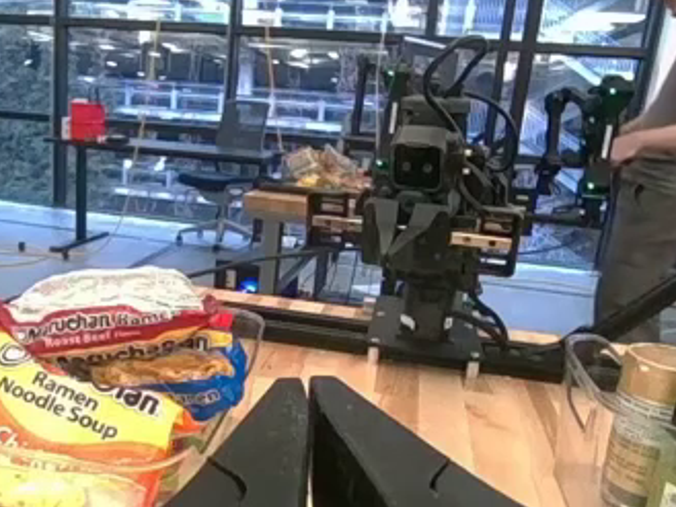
Say which is nearer to the lens: the spot at (x=401, y=339) or the spot at (x=598, y=27). spot at (x=401, y=339)
Can you tell how far the spot at (x=231, y=212) is from the camera, in feet? Round it. 16
Find the depth of the spot at (x=109, y=397). Report lengths in feet. Round it. 1
does the spot at (x=570, y=64) sit further than 10 feet away from the lens Yep
